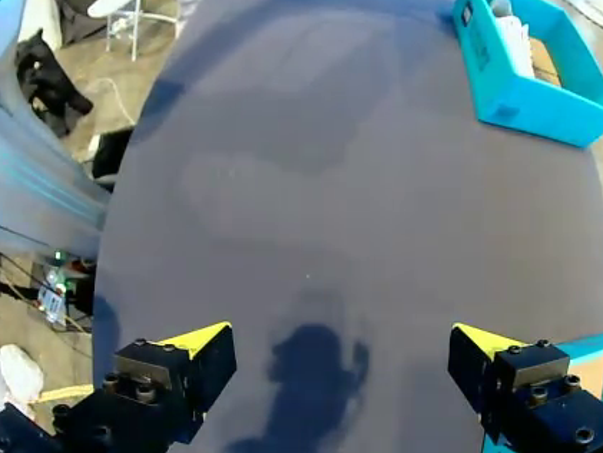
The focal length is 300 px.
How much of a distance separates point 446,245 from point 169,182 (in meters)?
0.444

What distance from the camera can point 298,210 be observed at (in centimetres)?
43.4

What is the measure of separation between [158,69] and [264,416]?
1.870 meters

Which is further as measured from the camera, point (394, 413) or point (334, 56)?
point (334, 56)

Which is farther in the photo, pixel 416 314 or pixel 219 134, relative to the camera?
pixel 219 134

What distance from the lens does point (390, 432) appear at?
0.341 meters

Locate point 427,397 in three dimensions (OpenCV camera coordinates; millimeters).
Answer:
(169, 245, 349)

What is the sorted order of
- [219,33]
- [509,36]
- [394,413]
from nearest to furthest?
[394,413] < [509,36] < [219,33]

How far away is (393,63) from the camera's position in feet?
1.643

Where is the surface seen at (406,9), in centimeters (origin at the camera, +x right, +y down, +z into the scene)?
(23.0, -52.1, 55.2)

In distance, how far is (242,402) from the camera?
0.367 metres

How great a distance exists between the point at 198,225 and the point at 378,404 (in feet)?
1.197

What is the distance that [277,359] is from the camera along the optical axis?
382 millimetres

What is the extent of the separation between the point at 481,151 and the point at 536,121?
0.139 meters

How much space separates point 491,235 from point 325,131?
314 mm

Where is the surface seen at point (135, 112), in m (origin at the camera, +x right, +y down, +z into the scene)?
(-0.963, -0.624, 1.439)

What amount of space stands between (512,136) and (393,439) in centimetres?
55.7

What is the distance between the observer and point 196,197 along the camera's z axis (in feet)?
1.478

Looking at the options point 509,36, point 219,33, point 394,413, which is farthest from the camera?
point 219,33

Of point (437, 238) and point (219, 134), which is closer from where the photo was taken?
point (437, 238)

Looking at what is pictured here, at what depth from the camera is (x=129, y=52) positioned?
161.2 cm

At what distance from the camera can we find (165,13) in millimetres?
1728

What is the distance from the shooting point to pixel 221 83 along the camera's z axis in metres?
0.510
